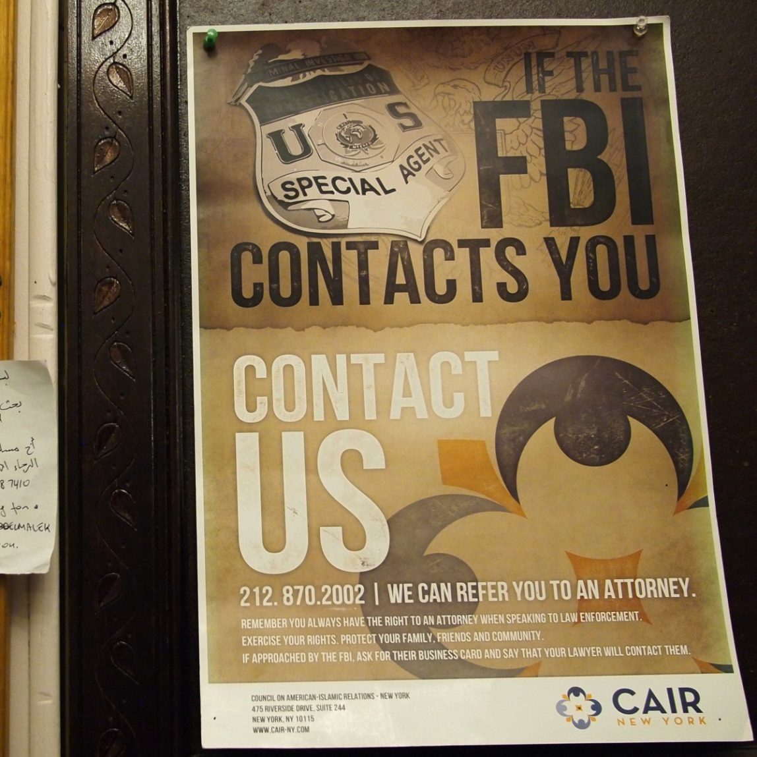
viewer distance to the large wall poster at (448, 390):
636 millimeters
pixel (72, 479) to the large wall poster at (448, 390) dist:
227 millimeters
pixel (482, 126) camera range:
656 millimeters
distance camera to pixel (744, 481):
635 millimeters
pixel (428, 624) observed depth:
619 millimeters
pixel (744, 481) ↔ pixel (482, 126) distance:
267 millimeters
